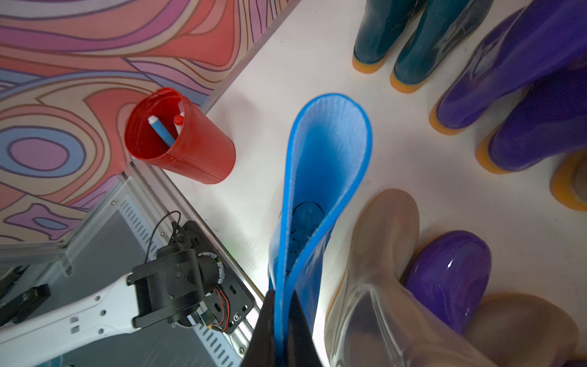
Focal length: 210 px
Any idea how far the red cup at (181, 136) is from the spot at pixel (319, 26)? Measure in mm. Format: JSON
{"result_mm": 368}

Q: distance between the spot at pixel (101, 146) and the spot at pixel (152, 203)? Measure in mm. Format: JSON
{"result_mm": 141}

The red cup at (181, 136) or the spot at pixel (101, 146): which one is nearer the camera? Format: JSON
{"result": "red cup at (181, 136)"}

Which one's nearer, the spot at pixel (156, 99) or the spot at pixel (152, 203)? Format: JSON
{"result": "spot at pixel (156, 99)"}

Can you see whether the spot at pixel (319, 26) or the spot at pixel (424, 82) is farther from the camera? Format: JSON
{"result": "spot at pixel (319, 26)"}

